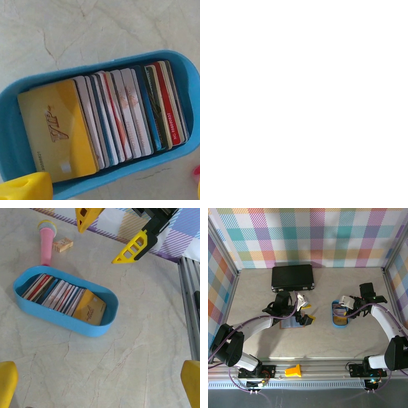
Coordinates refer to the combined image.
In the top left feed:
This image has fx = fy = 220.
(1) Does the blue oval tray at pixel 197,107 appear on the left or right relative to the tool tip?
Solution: right
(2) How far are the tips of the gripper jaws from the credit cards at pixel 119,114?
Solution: approx. 11.5 centimetres
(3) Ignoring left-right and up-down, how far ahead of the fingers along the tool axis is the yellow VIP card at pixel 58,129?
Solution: approx. 9.6 centimetres
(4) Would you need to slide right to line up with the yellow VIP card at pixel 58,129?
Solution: no
